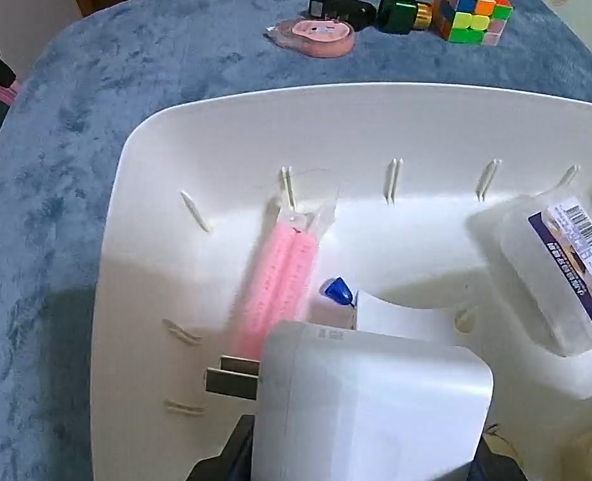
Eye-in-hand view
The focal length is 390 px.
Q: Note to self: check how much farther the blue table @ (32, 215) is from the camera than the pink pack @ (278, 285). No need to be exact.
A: Close to 3 inches.
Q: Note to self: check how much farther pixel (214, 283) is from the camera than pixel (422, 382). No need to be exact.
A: Close to 5 inches.
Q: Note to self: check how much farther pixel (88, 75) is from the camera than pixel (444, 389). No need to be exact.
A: Close to 10 inches.
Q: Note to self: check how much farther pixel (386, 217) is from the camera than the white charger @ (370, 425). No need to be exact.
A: Close to 6 inches.
